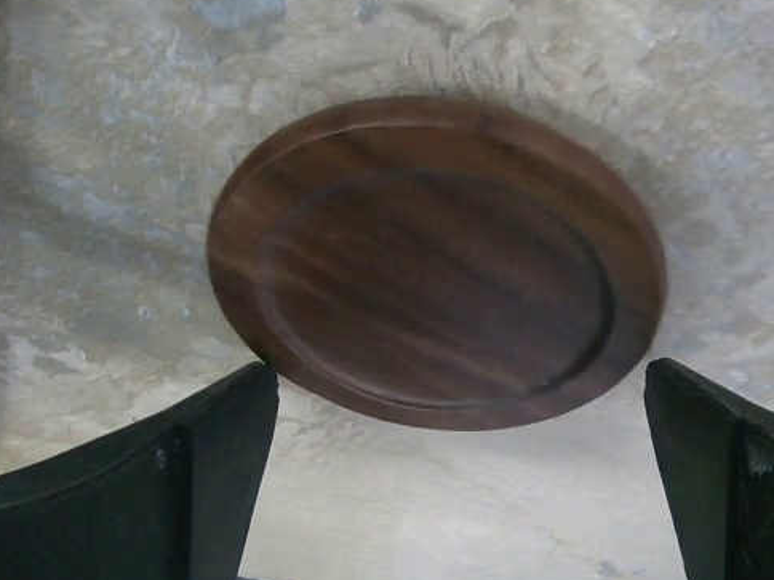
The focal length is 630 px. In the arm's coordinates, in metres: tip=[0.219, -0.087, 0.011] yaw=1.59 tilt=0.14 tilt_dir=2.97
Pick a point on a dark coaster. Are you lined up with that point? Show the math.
Dark coaster: pixel (435, 261)
Where the gripper would land: (459, 370)
Offset right in the image ≈ -0.004 m
Offset up in the image ≈ 0.038 m
Image right, in the arm's axes = (cos(yaw), sin(yaw)) = (cos(1.59), sin(1.59)) = (-0.019, 1.000)
Image up, in the arm's axes = (-sin(yaw), cos(yaw)) = (-1.000, -0.019)
Move = offset right × image right + offset up × image up = -0.004 × (-0.019, 1.000) + 0.038 × (-1.000, -0.019) = (-0.038, -0.005) m
Goal = tip + move = (0.219, -0.087) + (-0.038, -0.005) = (0.181, -0.092) m
Length of the move = √((-0.038)² + (-0.005)²) = 0.038 m
Lined up (within 0.02 m)? 0.038 ≥ 0.02, so no
